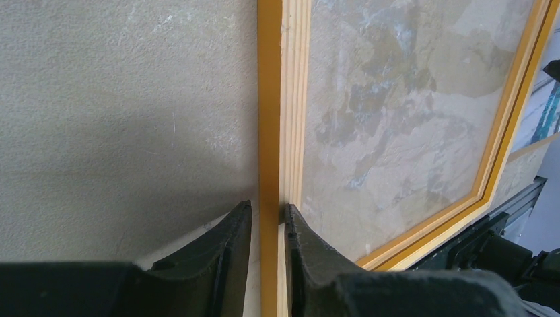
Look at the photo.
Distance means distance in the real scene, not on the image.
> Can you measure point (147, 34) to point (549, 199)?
823 mm
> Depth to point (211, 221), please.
147 mm
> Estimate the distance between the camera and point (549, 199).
613 mm
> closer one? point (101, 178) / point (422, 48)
point (101, 178)
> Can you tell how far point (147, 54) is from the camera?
106 mm
